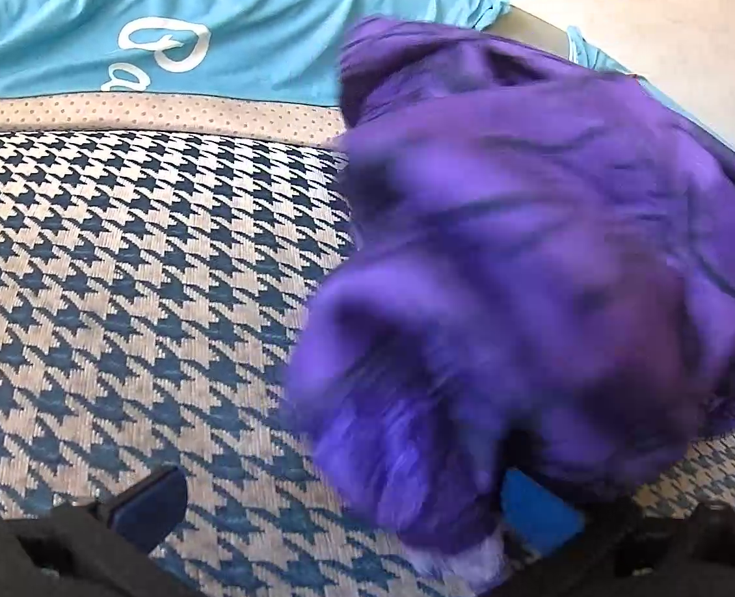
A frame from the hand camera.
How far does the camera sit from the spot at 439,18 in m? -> 0.374 meters.
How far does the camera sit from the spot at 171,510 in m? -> 0.112 meters.
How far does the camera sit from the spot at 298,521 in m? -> 0.166 meters.
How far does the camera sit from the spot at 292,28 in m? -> 0.346 meters.
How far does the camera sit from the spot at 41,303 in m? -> 0.191 meters.
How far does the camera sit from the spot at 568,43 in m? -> 0.430 meters.
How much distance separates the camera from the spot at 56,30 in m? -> 0.274 meters.
